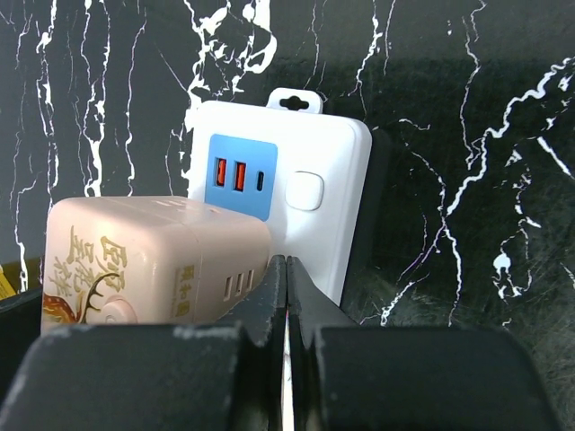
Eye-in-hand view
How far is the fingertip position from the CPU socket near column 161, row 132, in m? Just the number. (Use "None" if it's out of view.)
None
